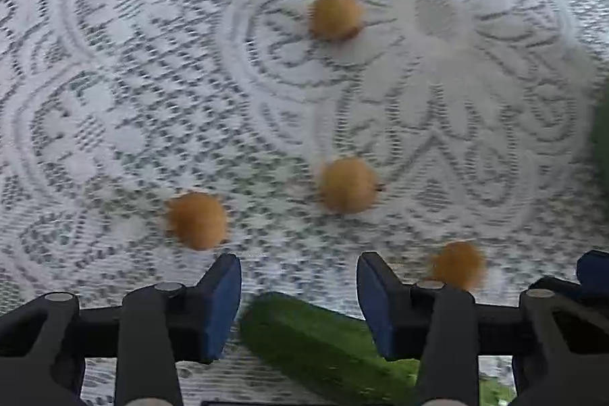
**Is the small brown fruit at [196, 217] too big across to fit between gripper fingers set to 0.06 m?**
no

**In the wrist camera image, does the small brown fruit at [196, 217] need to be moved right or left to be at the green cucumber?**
right

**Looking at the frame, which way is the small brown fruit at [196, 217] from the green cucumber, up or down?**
up

